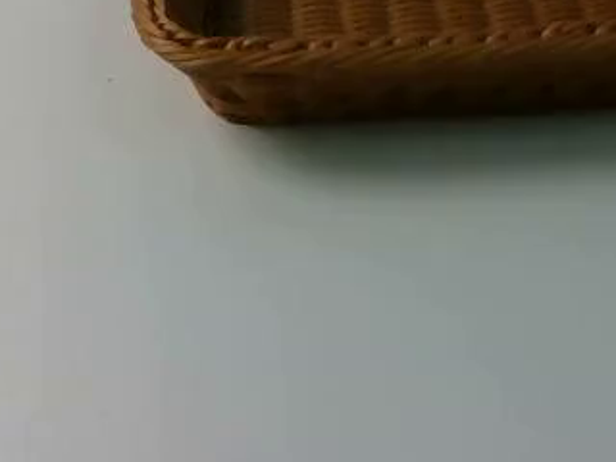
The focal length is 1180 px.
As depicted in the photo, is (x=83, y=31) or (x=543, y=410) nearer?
(x=543, y=410)

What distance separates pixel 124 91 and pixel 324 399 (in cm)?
19.3

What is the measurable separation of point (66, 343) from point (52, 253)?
4.7cm

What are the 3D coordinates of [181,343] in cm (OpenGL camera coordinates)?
(-5.0, -4.5, -46.9)

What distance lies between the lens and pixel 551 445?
44.4 cm

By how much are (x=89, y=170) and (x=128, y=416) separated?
130mm

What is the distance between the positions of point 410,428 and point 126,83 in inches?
8.87

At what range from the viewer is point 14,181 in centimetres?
52.2

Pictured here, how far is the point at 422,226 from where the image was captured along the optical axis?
0.51m

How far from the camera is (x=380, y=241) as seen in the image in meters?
0.51

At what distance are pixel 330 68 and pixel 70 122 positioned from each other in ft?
0.43

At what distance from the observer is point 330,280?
49.2cm

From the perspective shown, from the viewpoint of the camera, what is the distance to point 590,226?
0.51m

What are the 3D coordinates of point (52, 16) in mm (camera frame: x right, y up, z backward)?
(-128, 108, -594)

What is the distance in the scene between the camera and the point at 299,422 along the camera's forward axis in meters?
0.45

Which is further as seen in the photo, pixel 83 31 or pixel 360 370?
pixel 83 31

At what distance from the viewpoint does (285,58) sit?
1.599ft

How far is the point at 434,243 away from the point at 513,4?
0.550 feet

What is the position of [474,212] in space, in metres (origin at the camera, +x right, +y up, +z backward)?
(0.073, 0.008, -0.517)

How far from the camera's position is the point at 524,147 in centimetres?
54.5
